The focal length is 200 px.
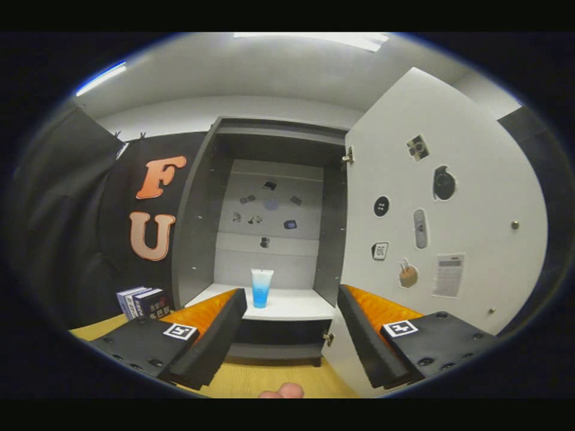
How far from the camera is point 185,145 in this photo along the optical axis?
1055 millimetres

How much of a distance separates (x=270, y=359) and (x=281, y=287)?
377 millimetres

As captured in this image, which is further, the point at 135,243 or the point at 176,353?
the point at 135,243

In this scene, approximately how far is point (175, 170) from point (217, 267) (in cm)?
71.0

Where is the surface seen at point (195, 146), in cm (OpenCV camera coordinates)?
(-57.2, -49.4, 105.9)

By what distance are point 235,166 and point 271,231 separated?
15.38 inches

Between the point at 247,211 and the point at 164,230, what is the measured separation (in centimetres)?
51.7

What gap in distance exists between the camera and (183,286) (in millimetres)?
404

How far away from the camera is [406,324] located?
0.219 feet

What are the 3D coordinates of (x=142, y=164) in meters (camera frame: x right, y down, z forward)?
(-0.948, -0.397, 0.988)

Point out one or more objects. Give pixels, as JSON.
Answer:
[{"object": "cabinet door", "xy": [444, 227]}, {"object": "tube", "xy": [262, 287]}]

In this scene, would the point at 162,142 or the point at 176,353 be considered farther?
the point at 162,142

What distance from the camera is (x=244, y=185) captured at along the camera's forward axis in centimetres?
87.1

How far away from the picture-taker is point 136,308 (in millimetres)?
435

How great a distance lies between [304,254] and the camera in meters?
0.854

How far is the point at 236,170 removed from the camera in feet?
2.877

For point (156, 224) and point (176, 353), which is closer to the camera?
point (176, 353)

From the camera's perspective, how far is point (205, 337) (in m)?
0.070
